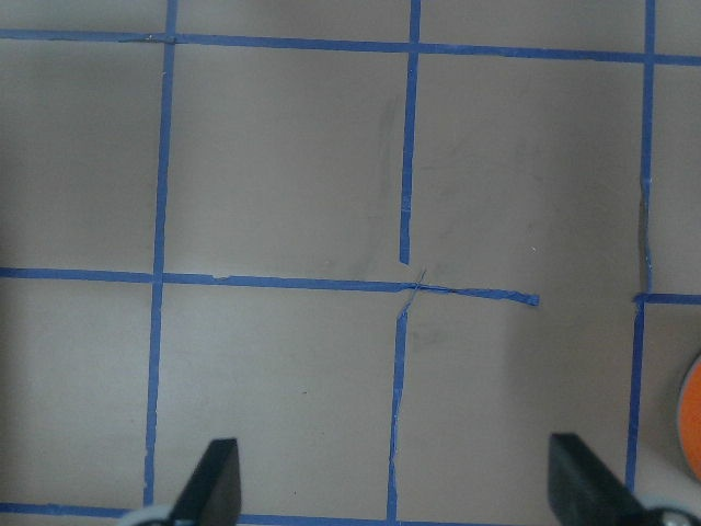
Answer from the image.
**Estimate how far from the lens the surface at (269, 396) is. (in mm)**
Approx. 508 mm.

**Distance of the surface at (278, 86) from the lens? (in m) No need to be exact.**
Approx. 0.50 m.

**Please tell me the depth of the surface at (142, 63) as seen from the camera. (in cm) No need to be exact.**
Approx. 50 cm.

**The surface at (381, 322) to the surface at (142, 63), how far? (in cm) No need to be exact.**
Approx. 35 cm.

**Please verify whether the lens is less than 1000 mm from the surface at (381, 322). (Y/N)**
Y.

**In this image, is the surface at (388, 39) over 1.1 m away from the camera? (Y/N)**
N.

